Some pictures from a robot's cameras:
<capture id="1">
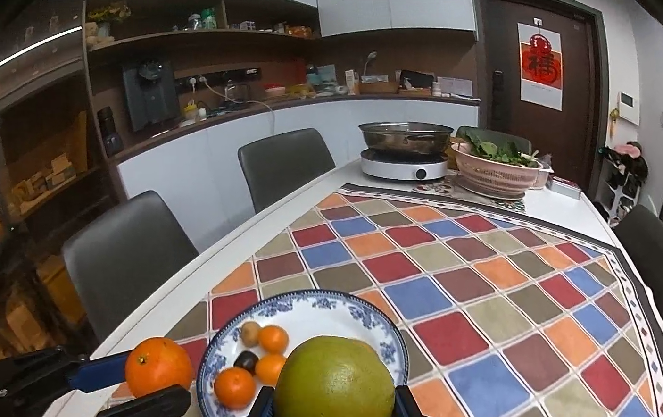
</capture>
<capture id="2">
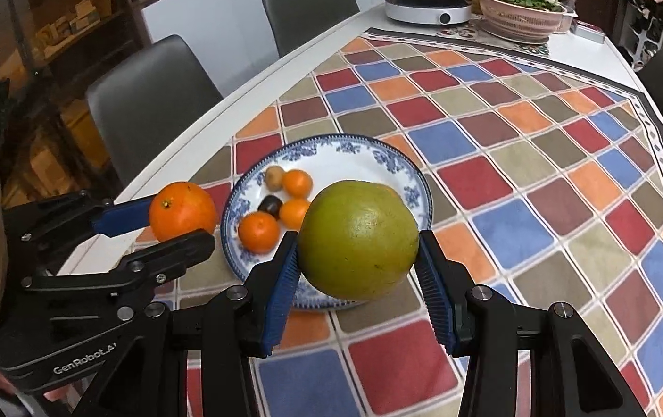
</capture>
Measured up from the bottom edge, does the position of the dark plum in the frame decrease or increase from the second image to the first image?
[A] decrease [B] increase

[A]

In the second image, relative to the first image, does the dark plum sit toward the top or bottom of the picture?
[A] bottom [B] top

[B]

